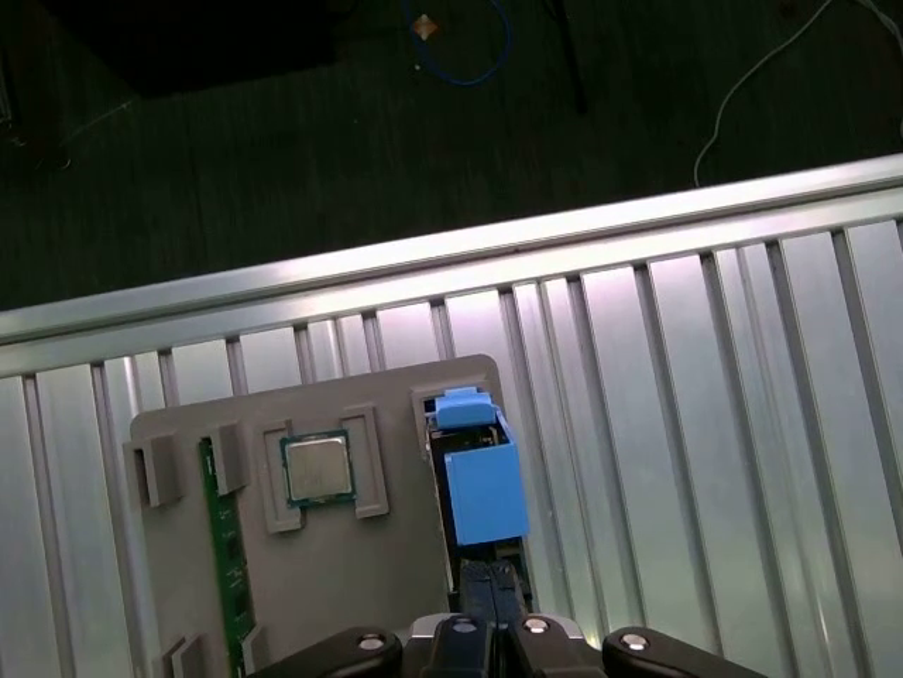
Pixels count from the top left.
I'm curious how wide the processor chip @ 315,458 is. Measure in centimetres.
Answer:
3.4 centimetres
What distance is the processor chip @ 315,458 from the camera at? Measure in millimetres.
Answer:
292 millimetres
